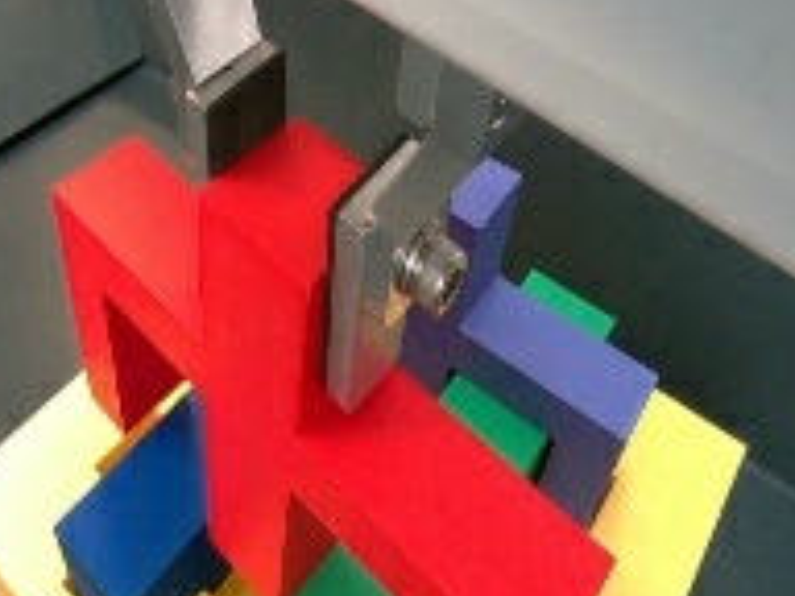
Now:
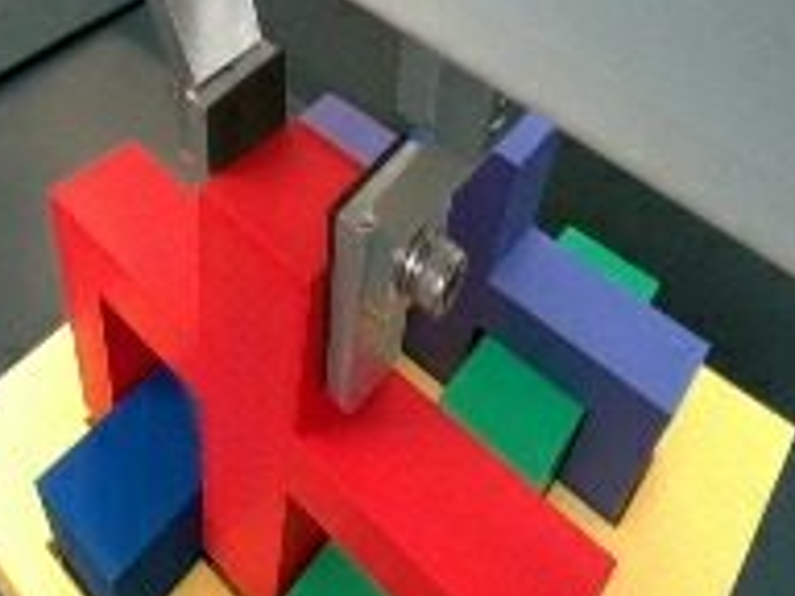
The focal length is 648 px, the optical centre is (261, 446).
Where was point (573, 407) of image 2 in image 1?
[538, 436]
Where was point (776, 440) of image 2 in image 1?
[727, 457]
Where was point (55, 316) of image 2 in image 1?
[63, 368]
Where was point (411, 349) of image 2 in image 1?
hidden
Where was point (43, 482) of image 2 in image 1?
[60, 526]
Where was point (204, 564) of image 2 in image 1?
out of view
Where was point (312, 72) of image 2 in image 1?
hidden
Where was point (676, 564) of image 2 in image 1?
[637, 575]
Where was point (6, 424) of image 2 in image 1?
[22, 473]
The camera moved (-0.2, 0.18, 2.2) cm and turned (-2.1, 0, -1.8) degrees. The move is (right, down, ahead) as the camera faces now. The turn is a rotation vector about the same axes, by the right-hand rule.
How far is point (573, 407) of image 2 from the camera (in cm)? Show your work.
Match in image 1: (538, 436)
Lens distortion: small, but non-square pixels can throw off triangulation
Depth by eye ~ 20.7 cm
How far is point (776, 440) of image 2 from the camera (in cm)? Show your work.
Match in image 1: (727, 457)
Lens distortion: small
With the camera's turn undone = (727, 457) rotated by (2.1, 0, 1.8) degrees = (727, 448)
Shift in x = 727 - 776 = -49 px
Pixels from centre = 727 - 261 = 466 px
Depth = (focal length * move right - pixels from centre * move ahead) / shift = (648 * (-0.2) - 466 * 2.2) / (-49) = (-129.6 - 1025.2) / (-49) = -1154.8 / (-49) = 23.6 cm
